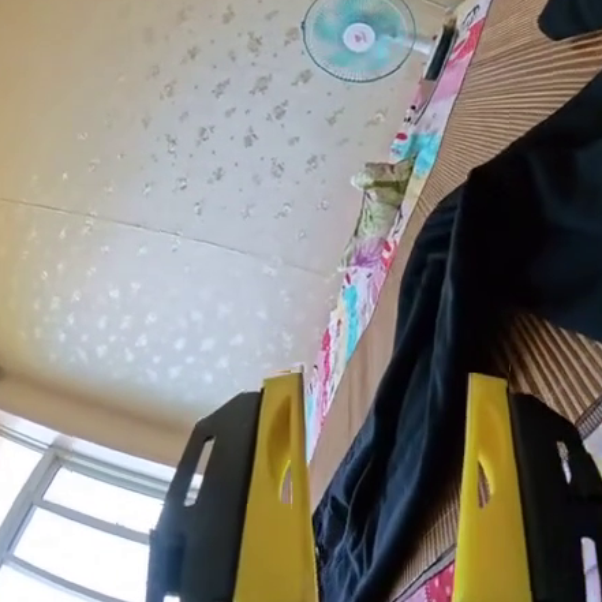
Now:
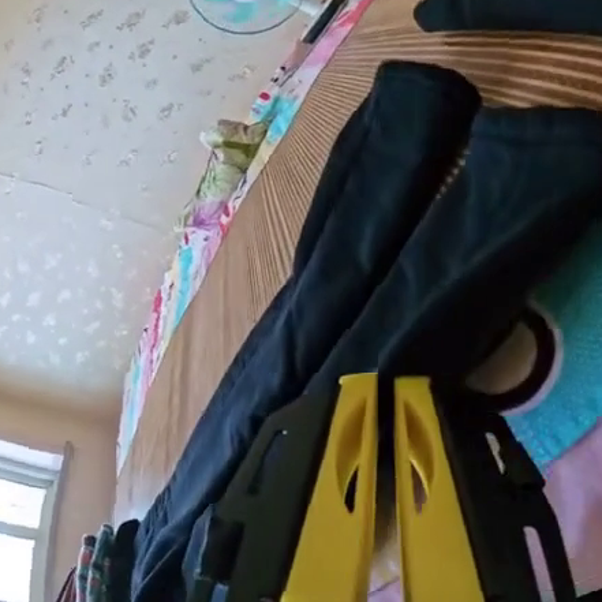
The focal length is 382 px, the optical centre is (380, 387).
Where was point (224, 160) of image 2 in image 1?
[377, 199]
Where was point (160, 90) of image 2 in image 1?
[302, 145]
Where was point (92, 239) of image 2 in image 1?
[259, 287]
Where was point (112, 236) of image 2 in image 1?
[278, 283]
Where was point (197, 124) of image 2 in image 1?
[344, 171]
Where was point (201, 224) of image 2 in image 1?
[363, 262]
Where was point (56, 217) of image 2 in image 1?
[223, 269]
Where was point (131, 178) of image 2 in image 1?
[290, 228]
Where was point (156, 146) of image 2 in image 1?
[308, 197]
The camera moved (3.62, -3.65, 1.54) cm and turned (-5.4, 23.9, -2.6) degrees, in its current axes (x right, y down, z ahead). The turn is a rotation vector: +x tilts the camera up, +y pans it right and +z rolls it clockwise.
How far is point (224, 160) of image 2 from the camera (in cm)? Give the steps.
In image 1: (377, 199)
Lens distortion: too large to triangulate
Depth ≈ 92.4 cm
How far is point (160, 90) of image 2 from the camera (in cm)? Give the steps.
In image 1: (302, 145)
Lens distortion: too large to triangulate
Depth ≈ 107.5 cm
